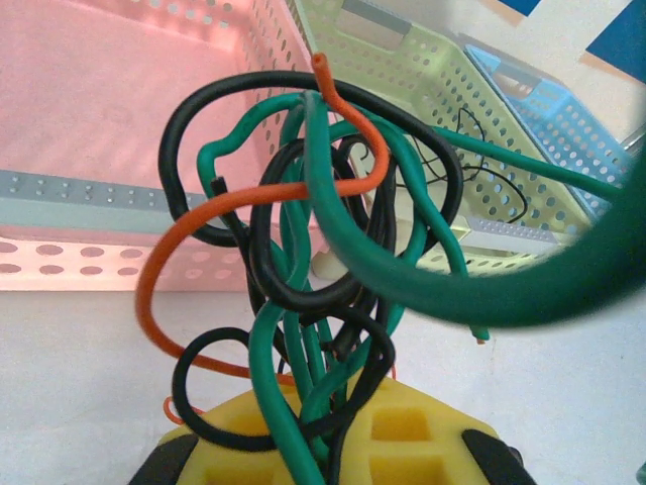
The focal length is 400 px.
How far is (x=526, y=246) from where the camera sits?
24.4cm

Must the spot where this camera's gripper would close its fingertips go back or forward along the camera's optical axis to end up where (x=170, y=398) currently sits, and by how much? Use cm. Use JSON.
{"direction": "forward", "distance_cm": 8.3}

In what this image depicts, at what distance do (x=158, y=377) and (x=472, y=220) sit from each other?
7.09 inches

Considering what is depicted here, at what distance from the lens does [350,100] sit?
0.231 ft

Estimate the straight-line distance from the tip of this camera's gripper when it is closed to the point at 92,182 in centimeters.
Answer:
10.1

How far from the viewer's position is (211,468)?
0.056 meters

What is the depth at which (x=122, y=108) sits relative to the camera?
269 mm

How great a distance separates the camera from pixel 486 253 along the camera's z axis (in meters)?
0.275

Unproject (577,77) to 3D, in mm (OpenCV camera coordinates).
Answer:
(387, -250, 598)

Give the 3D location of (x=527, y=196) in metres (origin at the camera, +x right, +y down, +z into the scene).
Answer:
(0.177, -0.039, 0.342)

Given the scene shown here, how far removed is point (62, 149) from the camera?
0.228 m

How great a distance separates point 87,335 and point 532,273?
0.194 meters

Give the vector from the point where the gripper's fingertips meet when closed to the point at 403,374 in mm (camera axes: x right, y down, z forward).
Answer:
(47, 46, 147)

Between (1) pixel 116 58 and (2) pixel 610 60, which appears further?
(2) pixel 610 60

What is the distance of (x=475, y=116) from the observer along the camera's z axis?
402mm

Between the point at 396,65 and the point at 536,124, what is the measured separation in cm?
25.5

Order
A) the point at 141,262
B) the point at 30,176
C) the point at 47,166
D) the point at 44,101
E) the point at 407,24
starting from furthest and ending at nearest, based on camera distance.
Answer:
1. the point at 407,24
2. the point at 44,101
3. the point at 47,166
4. the point at 141,262
5. the point at 30,176

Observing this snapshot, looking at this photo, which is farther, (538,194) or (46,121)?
(538,194)

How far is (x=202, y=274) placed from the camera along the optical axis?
196 millimetres

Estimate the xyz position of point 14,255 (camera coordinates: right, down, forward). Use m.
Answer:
(-0.119, 0.005, 0.151)

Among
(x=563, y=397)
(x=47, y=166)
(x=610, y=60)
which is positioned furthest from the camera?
(x=610, y=60)

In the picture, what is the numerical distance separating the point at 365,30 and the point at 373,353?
1.371ft

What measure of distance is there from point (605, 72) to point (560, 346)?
19.62 inches

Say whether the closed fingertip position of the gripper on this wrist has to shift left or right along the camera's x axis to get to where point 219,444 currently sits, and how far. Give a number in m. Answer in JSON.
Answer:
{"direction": "left", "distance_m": 0.017}

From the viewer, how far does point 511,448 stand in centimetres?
24.1

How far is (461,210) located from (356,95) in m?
0.336

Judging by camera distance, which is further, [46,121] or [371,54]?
[371,54]
